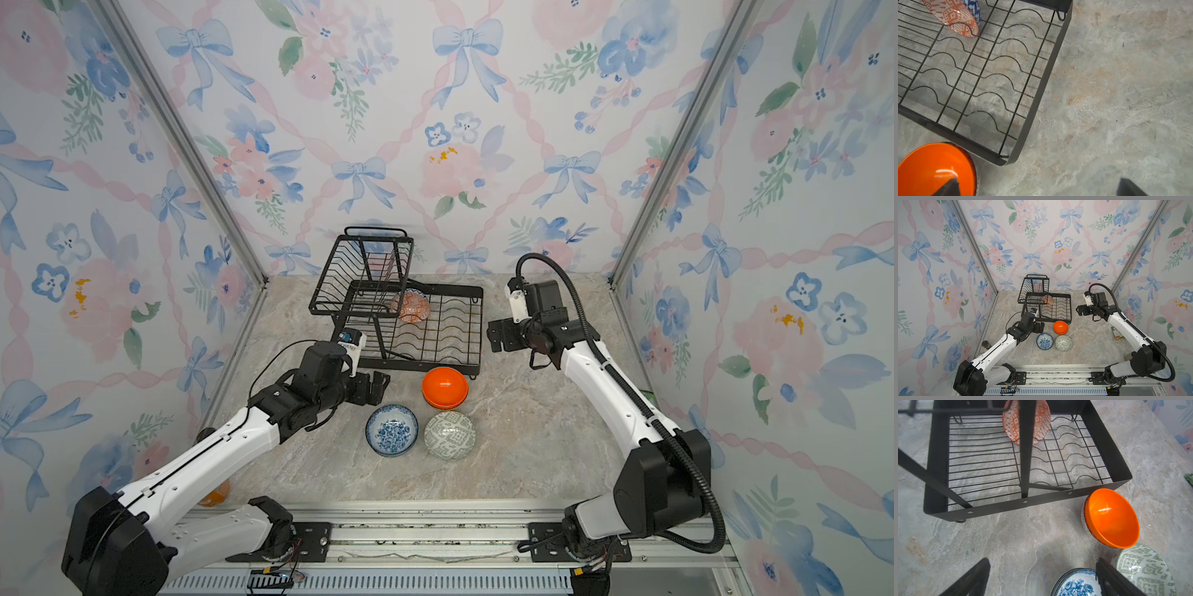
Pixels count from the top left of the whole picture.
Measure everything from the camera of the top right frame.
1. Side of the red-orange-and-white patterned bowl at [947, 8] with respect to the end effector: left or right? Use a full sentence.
To bring the tool in line with the red-orange-and-white patterned bowl at [947, 8], nudge it left.
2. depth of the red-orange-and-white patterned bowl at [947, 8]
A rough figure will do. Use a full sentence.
The camera sees the red-orange-and-white patterned bowl at [947, 8] at a depth of 35 centimetres.
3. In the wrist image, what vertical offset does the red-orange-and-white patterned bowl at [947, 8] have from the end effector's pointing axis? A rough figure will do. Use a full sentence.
Looking through the wrist camera, the vertical separation between the gripper's forward line and the red-orange-and-white patterned bowl at [947, 8] is 8 centimetres up.
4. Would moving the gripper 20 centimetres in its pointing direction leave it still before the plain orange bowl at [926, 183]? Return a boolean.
False
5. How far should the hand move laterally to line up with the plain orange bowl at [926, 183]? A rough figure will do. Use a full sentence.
For the fingers to line up with the plain orange bowl at [926, 183], the hand should shift 17 centimetres left.
